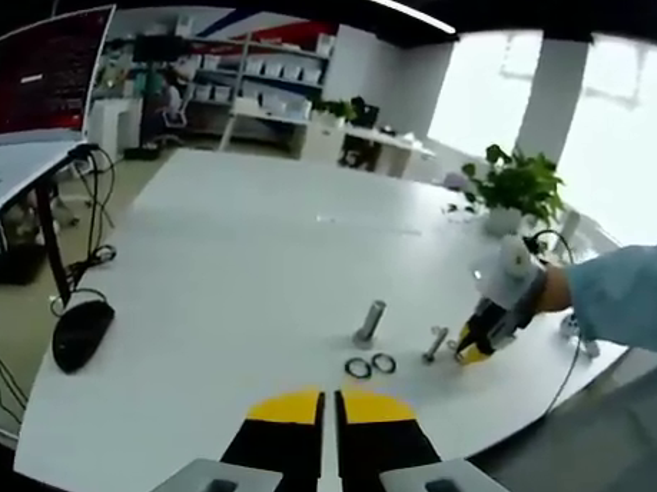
Distance of point (229, 99) from the lens (m)?
Answer: 4.82
What's the depth to point (115, 53) (m)?
Answer: 3.16
How far does point (563, 107) lie from the point of view of this shot (m)?
Answer: 1.93
What's the distance from my viewpoint to point (427, 109) (m)?
Answer: 4.27
Depth-wise, which is further back, point (480, 295) or point (584, 249)?
Answer: point (584, 249)
Where along the depth axis is point (505, 446), counting from the camera (m)?
Answer: 0.27
how far point (563, 107) from point (115, 53)
I need it in m.
Answer: 5.91
I need the actual distance from point (480, 295) to point (427, 109), not the on-screen one. I need it in m.
Answer: 4.50
